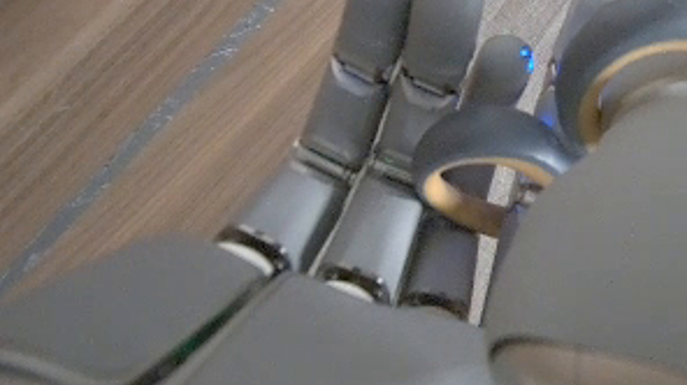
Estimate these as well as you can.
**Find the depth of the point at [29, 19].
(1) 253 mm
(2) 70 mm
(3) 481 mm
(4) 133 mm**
(1) 253 mm

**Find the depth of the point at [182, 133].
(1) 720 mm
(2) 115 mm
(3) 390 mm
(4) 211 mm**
(3) 390 mm

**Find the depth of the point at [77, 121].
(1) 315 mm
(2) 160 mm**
(1) 315 mm

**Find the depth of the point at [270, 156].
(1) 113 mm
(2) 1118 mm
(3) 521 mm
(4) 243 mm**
(3) 521 mm

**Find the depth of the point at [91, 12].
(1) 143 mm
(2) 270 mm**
(2) 270 mm

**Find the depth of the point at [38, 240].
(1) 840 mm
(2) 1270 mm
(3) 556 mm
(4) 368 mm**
(4) 368 mm

